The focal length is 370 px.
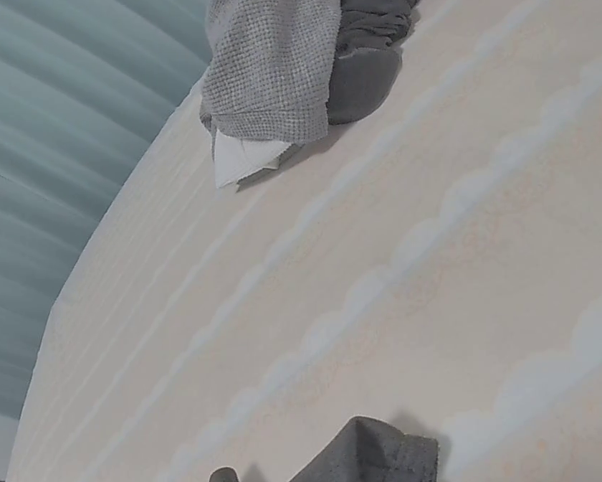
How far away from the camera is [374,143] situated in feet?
0.724

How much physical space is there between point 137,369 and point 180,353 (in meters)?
0.082

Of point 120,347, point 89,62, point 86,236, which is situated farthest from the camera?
point 86,236

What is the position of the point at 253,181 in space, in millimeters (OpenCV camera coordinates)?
(-39, -50, 316)

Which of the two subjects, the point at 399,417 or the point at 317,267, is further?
the point at 317,267

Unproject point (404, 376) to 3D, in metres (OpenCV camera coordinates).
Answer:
(0.038, 0.046, 0.123)

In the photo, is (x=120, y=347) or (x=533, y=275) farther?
(x=120, y=347)

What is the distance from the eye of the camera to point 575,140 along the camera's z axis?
12.8 cm

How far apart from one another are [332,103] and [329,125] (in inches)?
1.19

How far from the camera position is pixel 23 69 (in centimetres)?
118.2

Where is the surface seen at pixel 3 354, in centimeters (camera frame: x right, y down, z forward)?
(-172.7, 53.4, 170.6)

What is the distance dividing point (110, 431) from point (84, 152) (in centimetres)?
140.5

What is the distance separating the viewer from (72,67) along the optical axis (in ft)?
4.065

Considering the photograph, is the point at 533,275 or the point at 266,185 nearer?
the point at 533,275

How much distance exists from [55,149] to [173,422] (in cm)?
152.4

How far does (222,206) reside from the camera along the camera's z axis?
33.5 centimetres

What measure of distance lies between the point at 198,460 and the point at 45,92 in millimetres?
1563

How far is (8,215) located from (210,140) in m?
1.453

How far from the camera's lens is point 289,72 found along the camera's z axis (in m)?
0.228

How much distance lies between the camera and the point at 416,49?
0.251 metres

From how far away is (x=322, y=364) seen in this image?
0.503ft

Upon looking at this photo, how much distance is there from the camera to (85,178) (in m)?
1.431

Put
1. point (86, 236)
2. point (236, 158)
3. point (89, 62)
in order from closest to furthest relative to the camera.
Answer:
point (236, 158)
point (89, 62)
point (86, 236)
